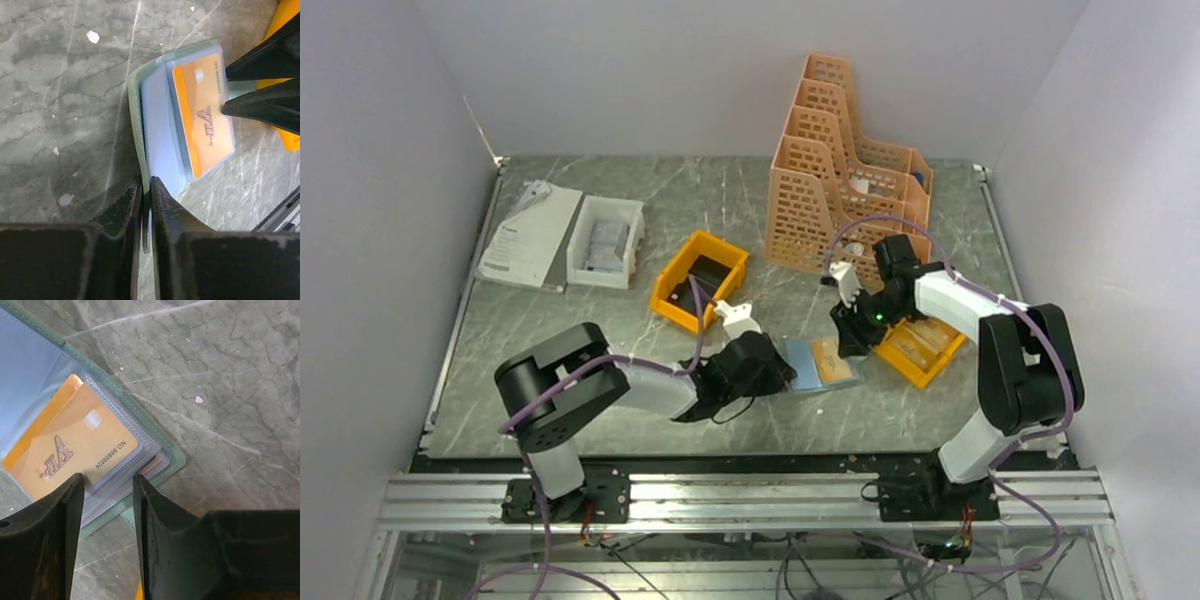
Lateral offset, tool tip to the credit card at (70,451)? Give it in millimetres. left by 26 millimetres
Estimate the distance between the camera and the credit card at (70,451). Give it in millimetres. 152 millimetres
